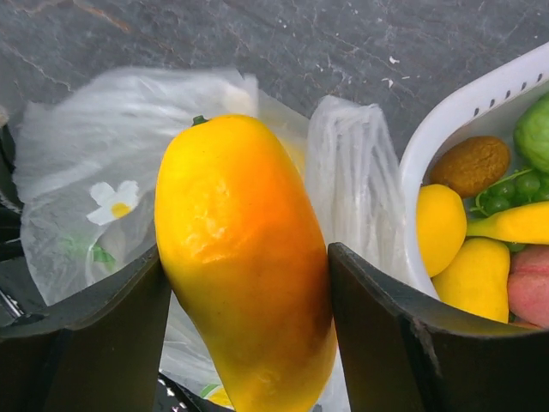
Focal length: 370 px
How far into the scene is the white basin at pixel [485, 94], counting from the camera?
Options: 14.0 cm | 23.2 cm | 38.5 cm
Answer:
23.2 cm
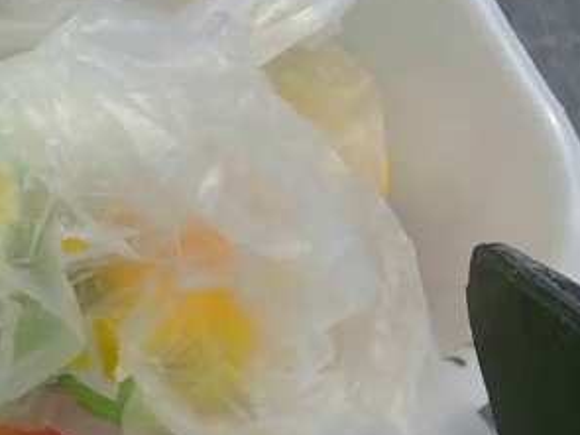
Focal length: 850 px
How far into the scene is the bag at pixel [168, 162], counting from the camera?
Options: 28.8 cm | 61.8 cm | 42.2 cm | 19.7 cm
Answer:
19.7 cm
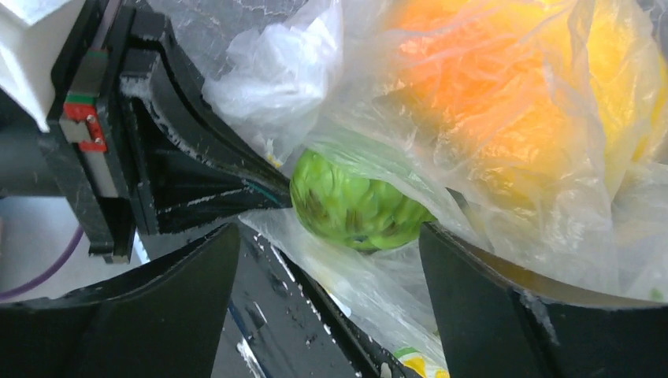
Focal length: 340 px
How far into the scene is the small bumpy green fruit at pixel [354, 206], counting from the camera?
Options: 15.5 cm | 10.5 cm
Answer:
15.5 cm
